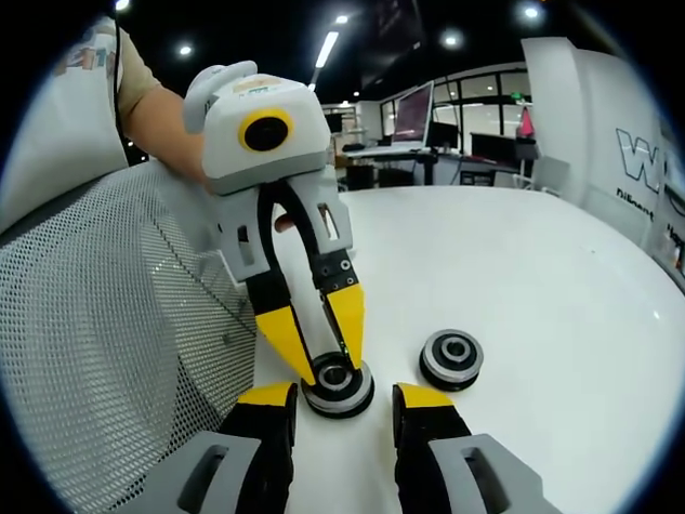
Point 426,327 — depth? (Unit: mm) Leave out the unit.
169
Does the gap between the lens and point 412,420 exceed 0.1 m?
Nope.
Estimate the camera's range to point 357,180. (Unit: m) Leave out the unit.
3.060
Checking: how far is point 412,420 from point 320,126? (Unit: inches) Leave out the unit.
5.8
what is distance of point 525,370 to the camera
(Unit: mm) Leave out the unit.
114
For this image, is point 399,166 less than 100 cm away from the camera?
Nope.
